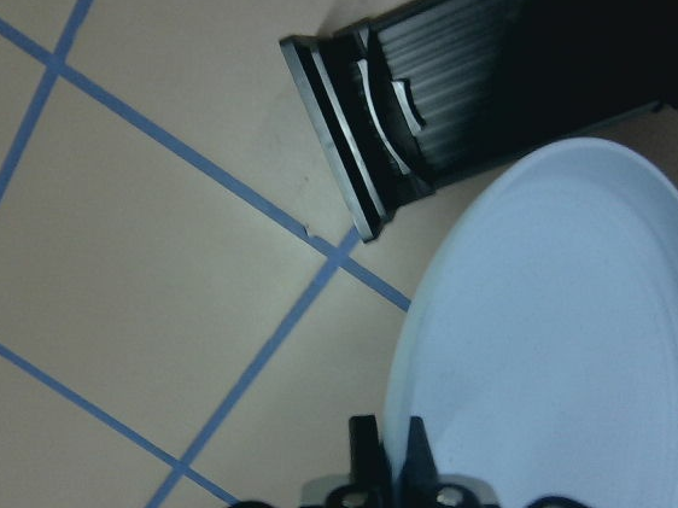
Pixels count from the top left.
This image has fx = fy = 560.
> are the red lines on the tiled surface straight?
they're straight, but blue, not red
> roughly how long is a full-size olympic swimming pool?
an olympic swimming pool is 50 metres long.
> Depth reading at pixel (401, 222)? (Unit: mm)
385
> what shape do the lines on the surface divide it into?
squares or rectangles, like tiles
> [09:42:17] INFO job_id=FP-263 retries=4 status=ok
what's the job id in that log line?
FP-263
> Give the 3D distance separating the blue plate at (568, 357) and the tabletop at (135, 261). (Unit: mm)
321
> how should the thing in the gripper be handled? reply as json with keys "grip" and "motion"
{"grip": "hold the rim firmly without squeezing too hard", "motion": "move slowly and don't knock it against anything"}
